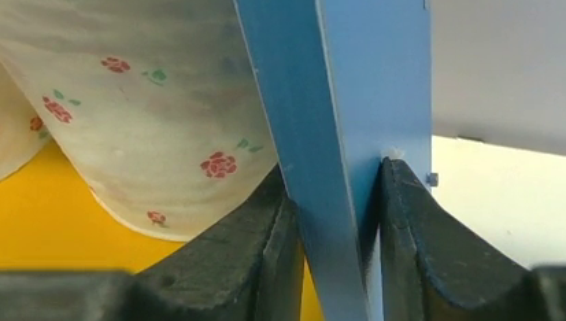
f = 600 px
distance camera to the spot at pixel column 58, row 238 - 0.21 m.
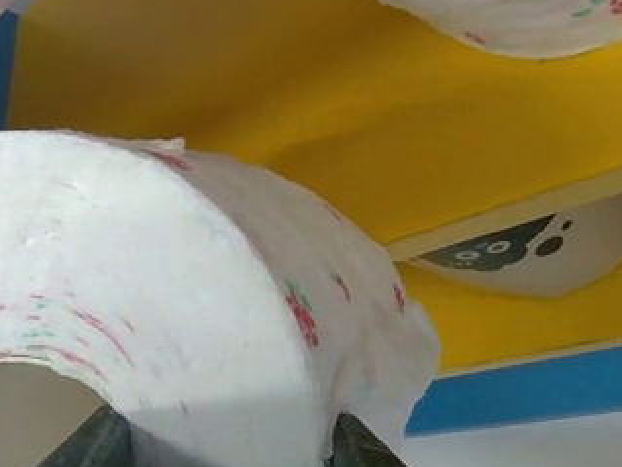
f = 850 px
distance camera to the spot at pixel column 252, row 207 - 0.14 m.
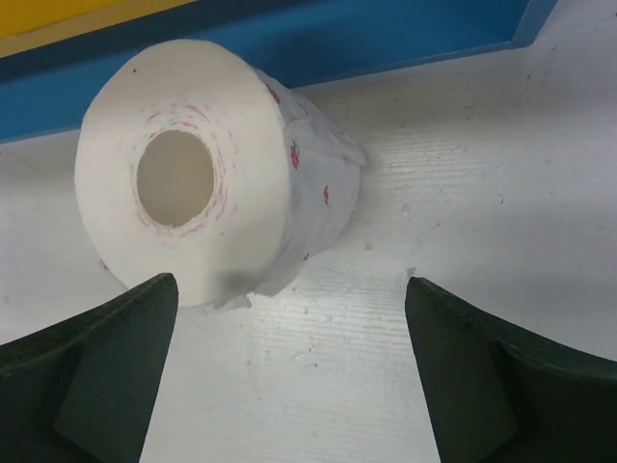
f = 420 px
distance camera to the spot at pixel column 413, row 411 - 0.27 m.
